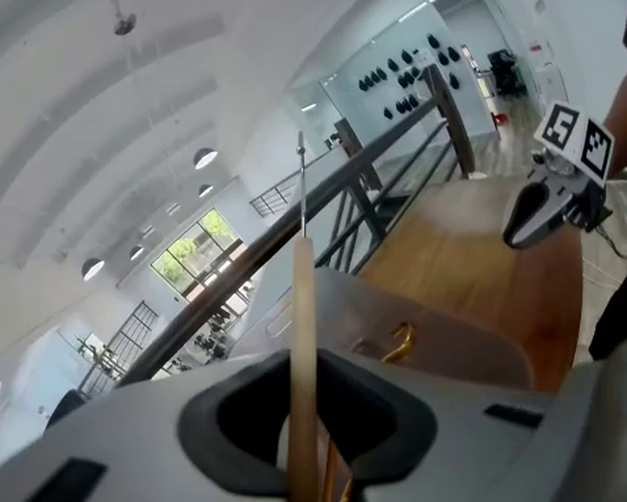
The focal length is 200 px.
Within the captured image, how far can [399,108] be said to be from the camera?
11.134 feet

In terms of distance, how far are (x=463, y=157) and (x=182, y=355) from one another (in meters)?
9.51

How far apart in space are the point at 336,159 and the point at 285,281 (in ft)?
6.09

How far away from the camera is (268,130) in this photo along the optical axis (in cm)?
378.0

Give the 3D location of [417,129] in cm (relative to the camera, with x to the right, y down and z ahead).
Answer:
(218.9, -252.9, 351.8)

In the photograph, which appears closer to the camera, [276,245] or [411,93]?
[276,245]

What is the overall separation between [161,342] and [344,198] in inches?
100.81

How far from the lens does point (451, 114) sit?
4.704 feet

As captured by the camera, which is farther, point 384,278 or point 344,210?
point 344,210

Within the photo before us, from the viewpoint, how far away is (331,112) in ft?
12.80

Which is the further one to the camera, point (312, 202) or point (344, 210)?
point (344, 210)

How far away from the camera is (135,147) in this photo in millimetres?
2879

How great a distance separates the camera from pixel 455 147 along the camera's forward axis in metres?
1.53

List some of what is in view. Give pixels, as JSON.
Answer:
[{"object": "gold hanger", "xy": [408, 340]}, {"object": "container", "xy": [457, 344]}]

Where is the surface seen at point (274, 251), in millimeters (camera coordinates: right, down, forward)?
(-134, 0, 673)

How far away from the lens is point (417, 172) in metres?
3.09

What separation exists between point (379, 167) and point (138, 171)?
5.82m

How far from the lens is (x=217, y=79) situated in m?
3.07
